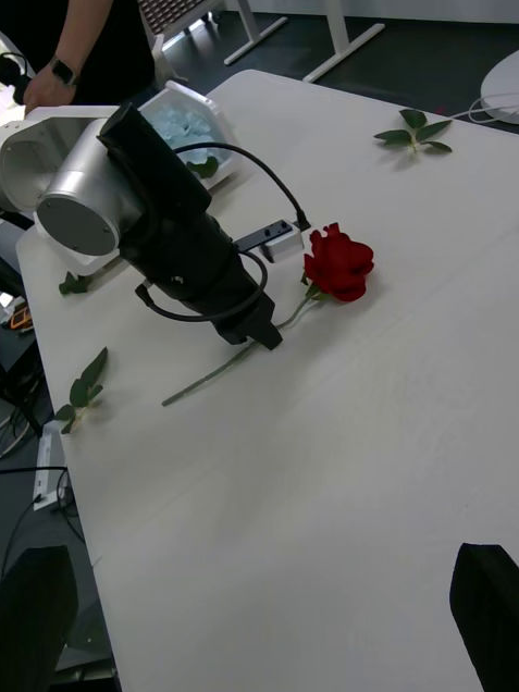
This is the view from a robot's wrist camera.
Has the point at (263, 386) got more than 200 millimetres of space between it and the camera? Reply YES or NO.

YES

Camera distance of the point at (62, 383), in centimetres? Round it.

64 centimetres

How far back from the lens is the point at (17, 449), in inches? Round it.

69 inches

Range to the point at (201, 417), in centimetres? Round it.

50 centimetres

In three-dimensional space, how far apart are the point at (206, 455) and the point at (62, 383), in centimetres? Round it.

30 centimetres

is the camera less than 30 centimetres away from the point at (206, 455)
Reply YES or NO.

NO

